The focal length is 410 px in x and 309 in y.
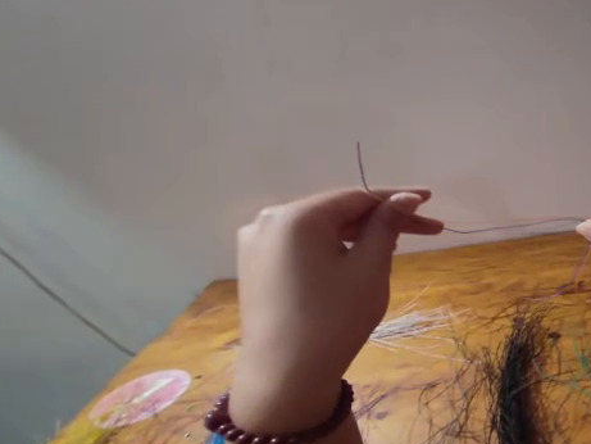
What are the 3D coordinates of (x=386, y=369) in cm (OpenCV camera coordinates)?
(8.8, 23.1, 47.7)

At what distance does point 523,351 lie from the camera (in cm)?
39.3

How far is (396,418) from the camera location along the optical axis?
389 millimetres

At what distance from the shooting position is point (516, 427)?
307 millimetres

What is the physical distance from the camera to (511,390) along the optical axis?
345 millimetres

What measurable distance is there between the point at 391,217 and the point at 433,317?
39.2 cm

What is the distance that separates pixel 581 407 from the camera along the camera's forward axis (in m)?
0.291

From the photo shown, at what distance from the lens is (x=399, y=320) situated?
56.4 cm

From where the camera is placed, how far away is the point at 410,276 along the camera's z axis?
68.4cm

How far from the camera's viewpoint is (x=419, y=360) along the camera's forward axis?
46.7cm

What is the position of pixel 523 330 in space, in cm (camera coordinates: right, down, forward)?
(25.1, 16.6, 42.9)

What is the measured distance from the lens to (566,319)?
0.428 m

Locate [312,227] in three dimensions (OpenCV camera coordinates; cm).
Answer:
(0.6, 0.3, 19.0)
